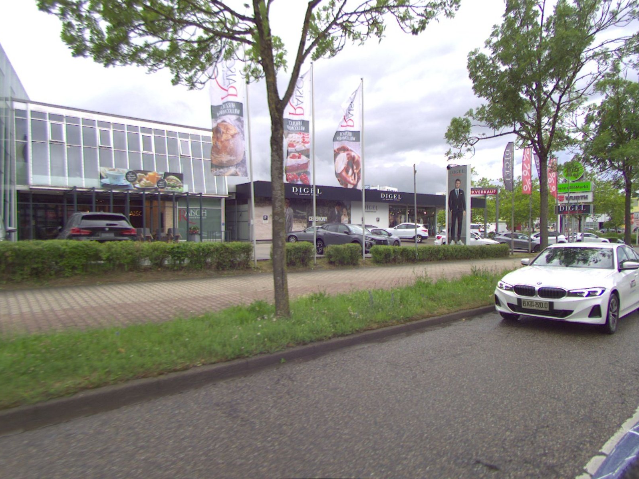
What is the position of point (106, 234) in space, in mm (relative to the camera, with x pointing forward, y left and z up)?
(10955, 5852, 121)

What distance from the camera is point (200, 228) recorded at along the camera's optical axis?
29063mm

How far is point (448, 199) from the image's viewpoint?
23356mm

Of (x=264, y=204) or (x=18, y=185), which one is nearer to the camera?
(x=18, y=185)

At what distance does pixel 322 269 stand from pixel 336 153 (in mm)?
4606

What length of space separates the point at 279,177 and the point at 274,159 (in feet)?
0.84

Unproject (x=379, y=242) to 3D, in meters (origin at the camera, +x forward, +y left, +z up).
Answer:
(17.65, -2.66, -0.12)

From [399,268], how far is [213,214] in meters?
18.5

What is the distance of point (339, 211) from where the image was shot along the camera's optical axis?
34821 mm

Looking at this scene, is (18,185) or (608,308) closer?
(608,308)

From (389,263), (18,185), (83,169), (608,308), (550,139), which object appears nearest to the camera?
(608,308)

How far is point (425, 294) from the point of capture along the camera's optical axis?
324 inches

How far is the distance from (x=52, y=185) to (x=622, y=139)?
29736 mm

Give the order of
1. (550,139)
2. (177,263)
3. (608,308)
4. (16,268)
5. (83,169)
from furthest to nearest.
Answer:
(83,169) → (550,139) → (177,263) → (16,268) → (608,308)

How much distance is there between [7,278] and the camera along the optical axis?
8.74 meters

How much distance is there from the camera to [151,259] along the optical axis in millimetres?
10735

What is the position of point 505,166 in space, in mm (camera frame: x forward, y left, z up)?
(23996, -11344, 4304)

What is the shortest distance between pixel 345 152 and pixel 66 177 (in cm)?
1749

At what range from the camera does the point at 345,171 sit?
15333mm

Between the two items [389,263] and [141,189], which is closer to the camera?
[389,263]

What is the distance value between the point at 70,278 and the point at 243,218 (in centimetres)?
2169

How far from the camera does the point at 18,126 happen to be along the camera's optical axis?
22460mm

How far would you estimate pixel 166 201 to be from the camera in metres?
27.4
